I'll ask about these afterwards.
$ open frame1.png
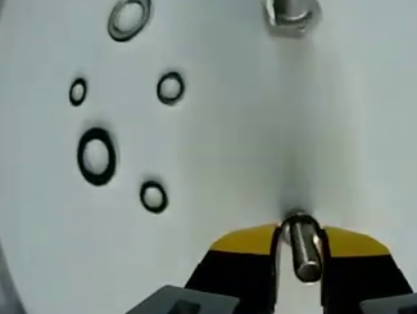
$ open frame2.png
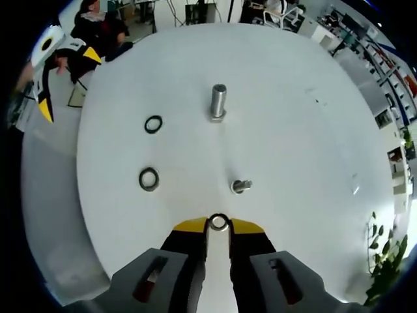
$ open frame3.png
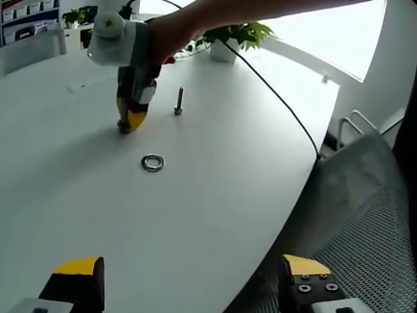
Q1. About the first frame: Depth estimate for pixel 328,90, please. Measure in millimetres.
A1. 129

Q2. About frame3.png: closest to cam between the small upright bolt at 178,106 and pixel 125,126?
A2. pixel 125,126

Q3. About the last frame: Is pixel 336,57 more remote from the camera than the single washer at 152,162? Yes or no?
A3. Yes.

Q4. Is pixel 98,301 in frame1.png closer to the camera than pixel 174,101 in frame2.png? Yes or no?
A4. Yes.

